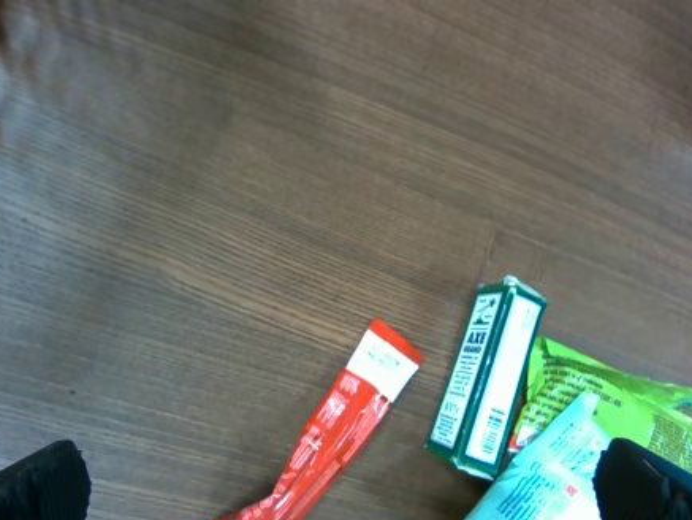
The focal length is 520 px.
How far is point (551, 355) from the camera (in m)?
0.27
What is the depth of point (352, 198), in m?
0.28
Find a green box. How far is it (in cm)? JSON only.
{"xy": [486, 389], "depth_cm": 25.2}
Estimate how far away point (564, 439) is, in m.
0.25
